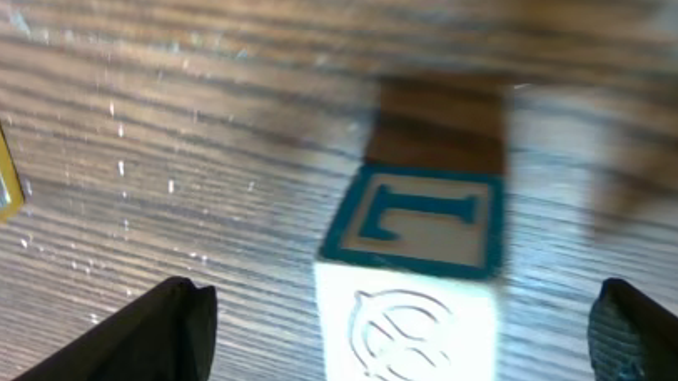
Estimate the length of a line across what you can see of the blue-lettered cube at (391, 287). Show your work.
True size ≈ 2.8 cm
Opposite edges: (316, 281), (497, 297)
Size in the image = √((497 - 316)² + (297 - 281)²) = 182 px
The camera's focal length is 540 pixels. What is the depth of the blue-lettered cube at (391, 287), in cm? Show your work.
Distance = focal length · true size / size in the image = 540 · 2.8 / 182 = 8.3 cm
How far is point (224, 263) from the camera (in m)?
0.13
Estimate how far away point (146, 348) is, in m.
0.07
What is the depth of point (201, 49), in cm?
10.8
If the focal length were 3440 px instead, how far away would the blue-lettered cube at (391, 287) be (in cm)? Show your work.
Distance = focal length · true size / size in the image = 3440 · 2.8 / 182 = 52.9 cm
